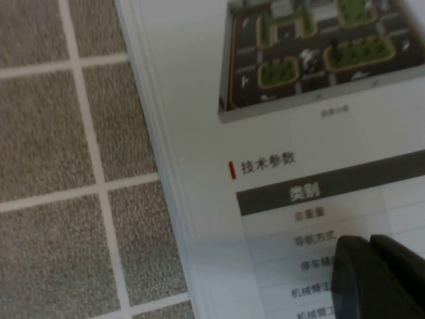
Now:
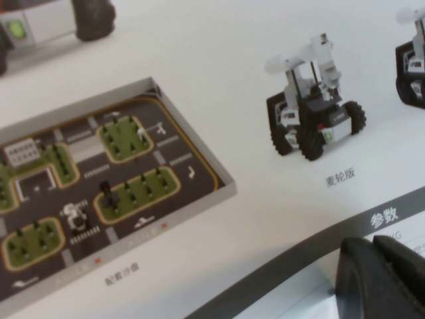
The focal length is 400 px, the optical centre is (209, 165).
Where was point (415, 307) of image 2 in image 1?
on the gripper
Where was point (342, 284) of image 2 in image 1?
on the gripper
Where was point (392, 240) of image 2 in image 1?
on the gripper
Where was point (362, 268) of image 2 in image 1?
on the gripper
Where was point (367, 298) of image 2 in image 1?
on the gripper
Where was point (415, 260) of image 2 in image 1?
on the gripper
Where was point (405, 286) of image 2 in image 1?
on the gripper
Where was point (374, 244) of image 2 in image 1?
on the gripper
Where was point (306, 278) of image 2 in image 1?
out of view
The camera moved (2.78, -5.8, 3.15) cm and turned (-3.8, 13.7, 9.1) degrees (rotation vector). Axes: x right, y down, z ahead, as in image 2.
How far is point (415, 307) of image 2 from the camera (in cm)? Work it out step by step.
Same point in image 1: it moves with the camera, so can't triangulate
Depth: about 7.7 cm
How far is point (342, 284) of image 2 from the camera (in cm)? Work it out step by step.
Same point in image 1: it moves with the camera, so can't triangulate
Depth: about 10.9 cm
